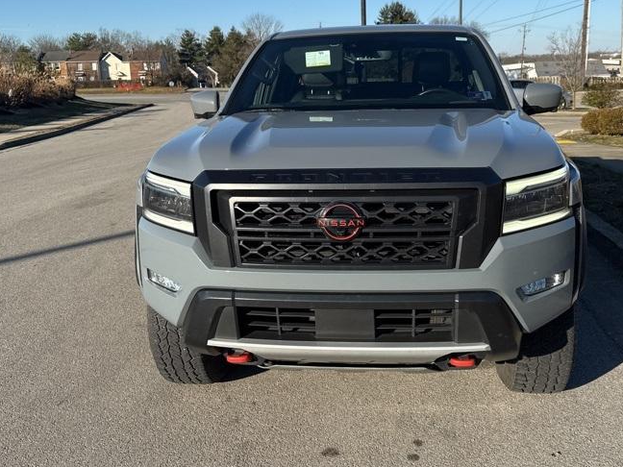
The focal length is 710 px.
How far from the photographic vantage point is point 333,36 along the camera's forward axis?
4.77 m

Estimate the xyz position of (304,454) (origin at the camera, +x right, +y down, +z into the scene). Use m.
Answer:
(-0.03, 0.95, 3.08)

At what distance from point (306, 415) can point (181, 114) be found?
27482 mm

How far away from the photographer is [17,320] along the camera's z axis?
4783 millimetres

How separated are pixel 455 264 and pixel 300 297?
631 millimetres

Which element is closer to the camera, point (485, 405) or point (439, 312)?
point (439, 312)

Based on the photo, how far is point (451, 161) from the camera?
287cm

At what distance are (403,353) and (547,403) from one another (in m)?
1.04

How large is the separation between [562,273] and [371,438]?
1113 millimetres

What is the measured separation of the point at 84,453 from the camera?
3123 mm

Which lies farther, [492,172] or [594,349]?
[594,349]

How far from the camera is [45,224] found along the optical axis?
304 inches

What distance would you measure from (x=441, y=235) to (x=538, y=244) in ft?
1.34

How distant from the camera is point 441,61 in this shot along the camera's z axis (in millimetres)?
4535

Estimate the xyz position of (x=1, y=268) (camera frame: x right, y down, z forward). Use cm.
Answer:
(-257, 29, 601)

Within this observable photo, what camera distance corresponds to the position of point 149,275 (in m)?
3.21

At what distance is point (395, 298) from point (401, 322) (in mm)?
133

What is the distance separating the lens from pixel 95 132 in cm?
2113

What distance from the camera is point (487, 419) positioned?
10.9ft

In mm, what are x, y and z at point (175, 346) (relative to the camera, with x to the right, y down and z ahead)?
(-654, 544, 3459)

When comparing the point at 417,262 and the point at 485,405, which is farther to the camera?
the point at 485,405
